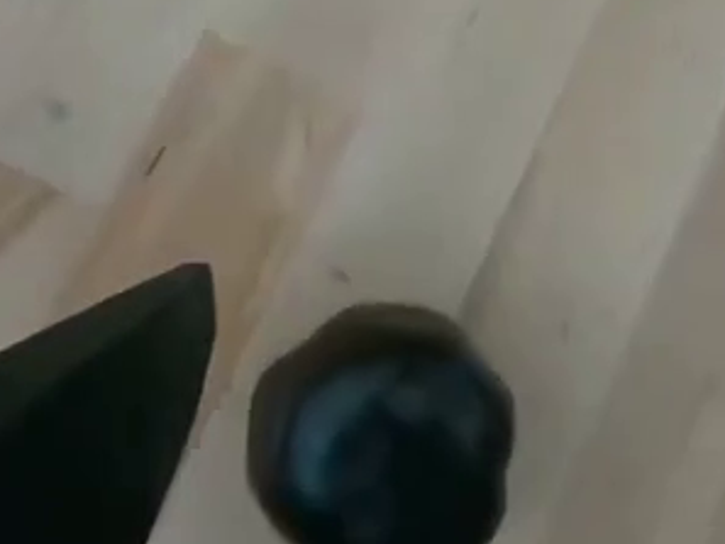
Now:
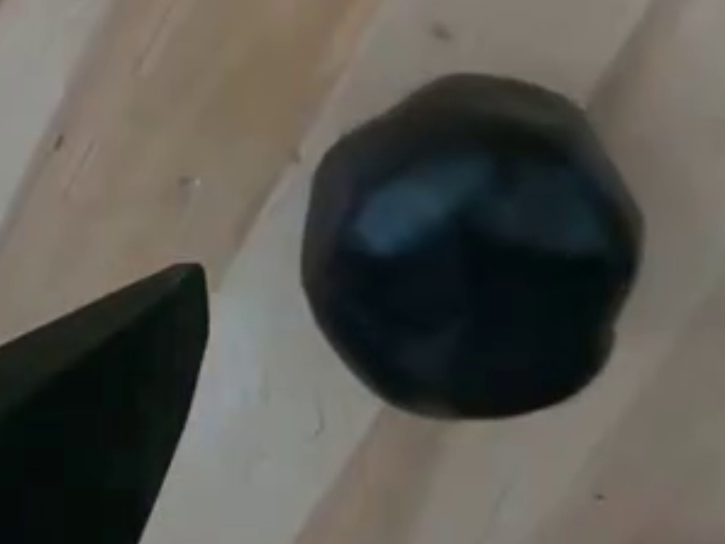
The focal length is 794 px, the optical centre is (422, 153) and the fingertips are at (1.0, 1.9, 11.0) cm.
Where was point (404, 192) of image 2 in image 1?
[333, 392]
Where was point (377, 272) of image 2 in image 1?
[315, 459]
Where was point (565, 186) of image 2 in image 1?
[454, 377]
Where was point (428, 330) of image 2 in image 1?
[361, 502]
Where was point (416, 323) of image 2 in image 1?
[351, 497]
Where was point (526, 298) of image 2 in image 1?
[436, 465]
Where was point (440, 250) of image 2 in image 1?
[366, 433]
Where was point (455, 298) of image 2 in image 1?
[379, 475]
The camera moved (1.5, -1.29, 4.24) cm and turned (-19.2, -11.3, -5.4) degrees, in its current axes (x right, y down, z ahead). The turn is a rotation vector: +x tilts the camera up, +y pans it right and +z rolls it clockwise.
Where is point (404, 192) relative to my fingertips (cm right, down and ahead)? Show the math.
Same point in image 1: (333, 392)
Lens distortion: small
Without the rotation = (333, 392) rotated by (19.2, 11.3, 5.4) degrees = (483, 117)
Disparity in x = 483 - 404 = 79 px
Pixels from centre = 483 - 422 = 61 px
Depth = (focal length * move right - pixels from centre * move ahead) / disparity = (794 * 1.5 - 61 * 4.24) / 79 = (1191 - 258.64) / 79 = 932.36 / 79 = 11.8 cm
Right of the camera = (x - centre x) * depth / focal length = (404 - 422) * 11.8 / 794 = -0.3 cm
Down from the camera = (y - centre y) * depth / focal length = (192 - 153) * 11.8 / 794 = 0.6 cm
From the fingertips = (right, down, depth) - fingertips = (-0.3, 0.6, 11.8) - (1.0, 1.9, 11.0) = (-1.3, -1.3, 0.8) cm
Is that point where the fingertips would close? maybe
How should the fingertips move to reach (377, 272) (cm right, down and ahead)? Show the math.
Same point in image 1: (315, 459)
Lens distortion: small
Without the rotation = (315, 459) rotated by (19.2, 11.3, 5.4) degrees = (461, 174)
Disparity in y = 174 - 272 = -98 px
Pixels from centre = 174 - 153 = 21 px
Depth = (focal length * move down - pixels from centre * move ahead) / disparity = (794 * (-1.29) - 21 * 4.24) / (-98) = (-1024.26 - 89.04) / (-98) = -1113.3 / (-98) = 11.4 cm
Right of the camera = (x - centre x) * depth / focal length = (377 - 422) * 11.4 / 794 = -0.6 cm
Down from the camera = (y - centre y) * depth / focal length = (272 - 153) * 11.4 / 794 = 1.7 cm
From the fingertips = (right, down, depth) - fingertips = (-0.6, 1.7, 11.4) - (1.0, 1.9, 11.0) = (-1.6, -0.2, 0.4) cm
Is that point where the fingertips would close? yes
